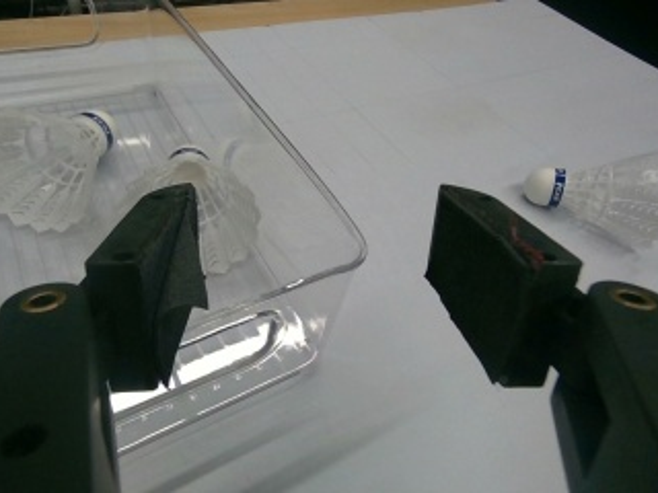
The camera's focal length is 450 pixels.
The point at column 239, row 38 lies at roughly 40 centimeters from the camera.
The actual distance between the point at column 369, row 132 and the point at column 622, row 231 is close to 18 centimeters.
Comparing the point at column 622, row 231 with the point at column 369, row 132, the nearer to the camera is the point at column 622, row 231.
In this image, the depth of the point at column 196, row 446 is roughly 17 centimeters.
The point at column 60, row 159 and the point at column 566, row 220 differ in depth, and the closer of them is the point at column 60, row 159.
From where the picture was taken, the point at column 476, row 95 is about 42 centimeters away.
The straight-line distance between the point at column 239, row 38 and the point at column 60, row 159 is 25 centimeters.
